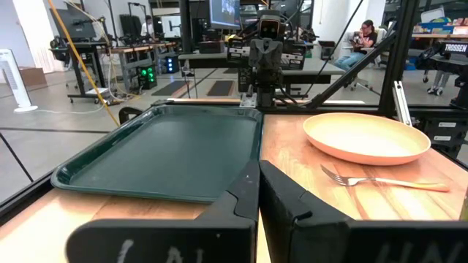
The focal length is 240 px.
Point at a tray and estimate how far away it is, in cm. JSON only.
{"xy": [178, 153], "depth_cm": 53.2}
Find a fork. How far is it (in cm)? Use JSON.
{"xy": [345, 181], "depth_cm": 41.5}
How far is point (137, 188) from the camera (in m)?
0.41
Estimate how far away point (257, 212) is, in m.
0.06
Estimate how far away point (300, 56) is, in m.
0.57
